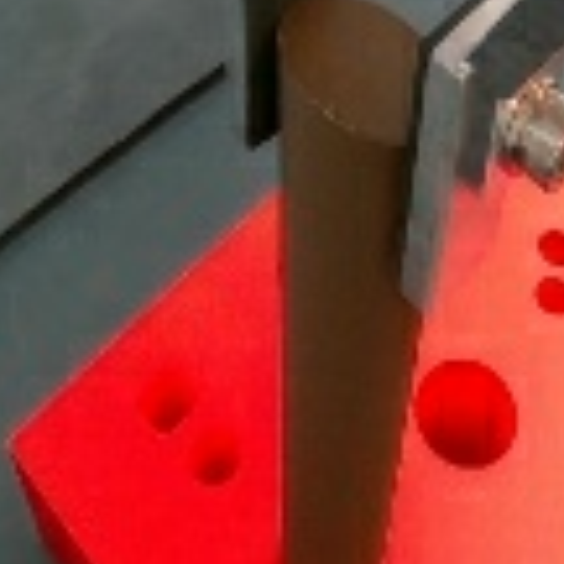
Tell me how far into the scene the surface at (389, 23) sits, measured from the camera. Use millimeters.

148 millimeters

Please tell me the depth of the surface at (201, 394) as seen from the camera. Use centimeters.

28.8 centimeters

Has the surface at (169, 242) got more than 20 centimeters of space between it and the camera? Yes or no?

yes

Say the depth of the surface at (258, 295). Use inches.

12.3 inches

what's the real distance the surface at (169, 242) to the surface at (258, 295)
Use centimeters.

9.6 centimeters

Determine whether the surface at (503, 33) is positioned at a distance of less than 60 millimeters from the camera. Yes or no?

no

